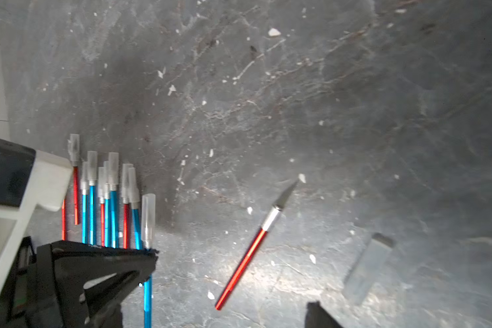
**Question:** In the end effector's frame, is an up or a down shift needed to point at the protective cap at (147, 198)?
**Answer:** down

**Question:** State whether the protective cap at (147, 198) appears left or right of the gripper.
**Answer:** left

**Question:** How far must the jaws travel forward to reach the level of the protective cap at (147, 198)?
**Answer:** 6.7 in

